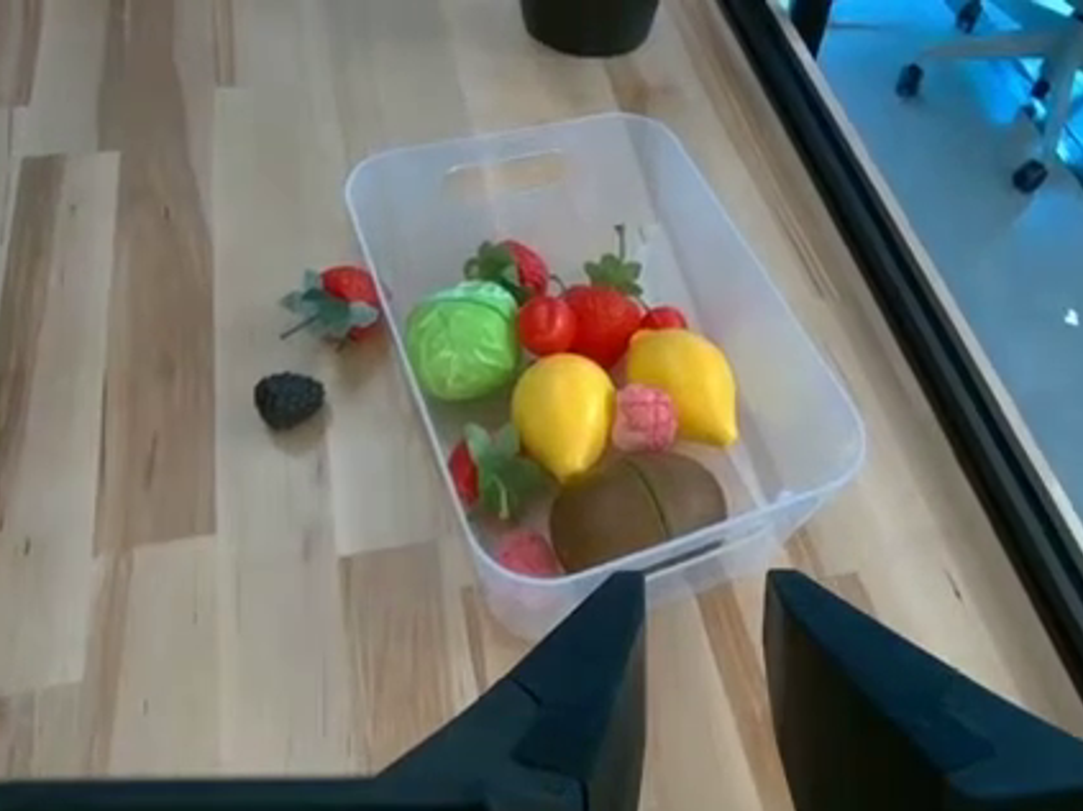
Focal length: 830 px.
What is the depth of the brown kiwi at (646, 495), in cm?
31.4
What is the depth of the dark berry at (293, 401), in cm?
31.3
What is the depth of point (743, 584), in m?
0.335
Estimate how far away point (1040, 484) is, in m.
0.358
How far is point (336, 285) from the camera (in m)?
0.351
